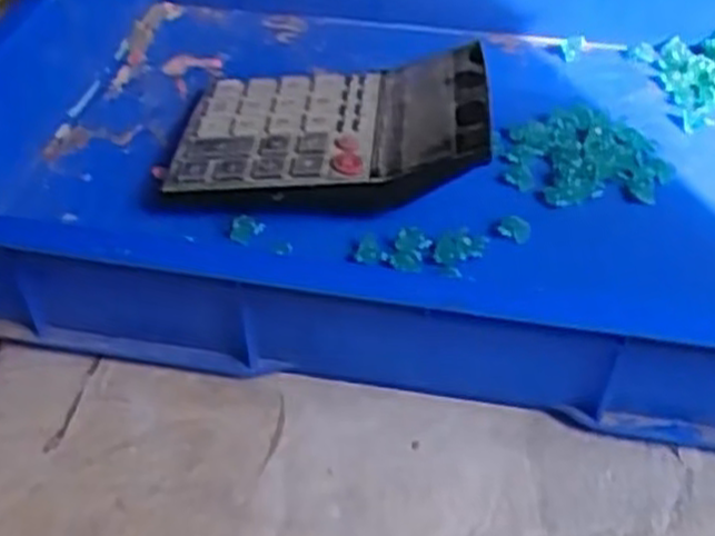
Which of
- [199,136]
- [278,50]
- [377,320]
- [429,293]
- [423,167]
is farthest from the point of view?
[278,50]

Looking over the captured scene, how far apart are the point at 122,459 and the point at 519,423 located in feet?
0.66

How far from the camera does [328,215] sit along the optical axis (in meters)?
0.54

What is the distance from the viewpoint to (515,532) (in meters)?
0.40

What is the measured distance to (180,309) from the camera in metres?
0.45

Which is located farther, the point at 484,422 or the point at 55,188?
the point at 55,188

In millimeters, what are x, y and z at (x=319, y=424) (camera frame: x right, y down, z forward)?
(-19, 80, 442)

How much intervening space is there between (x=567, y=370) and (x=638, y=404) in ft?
0.15

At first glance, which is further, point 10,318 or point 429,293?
point 10,318

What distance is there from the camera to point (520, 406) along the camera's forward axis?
1.453 feet

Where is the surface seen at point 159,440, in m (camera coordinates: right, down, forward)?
(-0.099, 0.087, 0.431)

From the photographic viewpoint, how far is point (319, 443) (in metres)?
0.43

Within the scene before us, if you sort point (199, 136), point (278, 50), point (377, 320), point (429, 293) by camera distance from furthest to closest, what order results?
point (278, 50), point (199, 136), point (377, 320), point (429, 293)

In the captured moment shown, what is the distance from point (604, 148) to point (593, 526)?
27.4 cm

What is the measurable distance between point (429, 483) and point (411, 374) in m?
0.06

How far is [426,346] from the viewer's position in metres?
0.42

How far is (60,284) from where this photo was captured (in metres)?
0.46

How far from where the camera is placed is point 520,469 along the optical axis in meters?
0.42

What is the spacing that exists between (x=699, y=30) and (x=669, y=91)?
0.228 feet

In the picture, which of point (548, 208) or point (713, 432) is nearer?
point (713, 432)

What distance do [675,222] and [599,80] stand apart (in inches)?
6.52

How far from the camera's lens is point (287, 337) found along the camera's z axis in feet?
1.47

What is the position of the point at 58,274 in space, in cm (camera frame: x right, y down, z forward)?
(-15.7, 0.3, 45.2)
